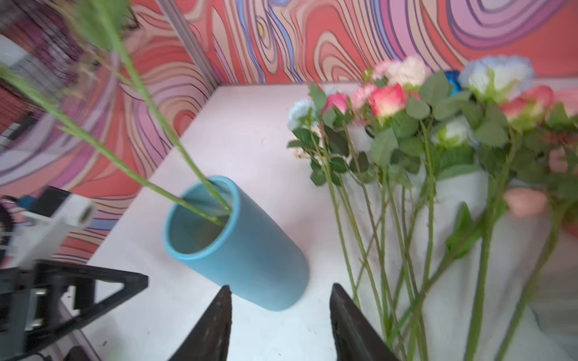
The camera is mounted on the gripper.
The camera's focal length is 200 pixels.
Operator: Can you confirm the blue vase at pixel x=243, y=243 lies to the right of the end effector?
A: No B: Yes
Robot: A
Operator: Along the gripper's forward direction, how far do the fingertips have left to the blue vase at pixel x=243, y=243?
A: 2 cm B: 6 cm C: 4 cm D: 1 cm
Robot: B
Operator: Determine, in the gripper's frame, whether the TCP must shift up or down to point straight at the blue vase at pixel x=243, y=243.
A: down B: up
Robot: A
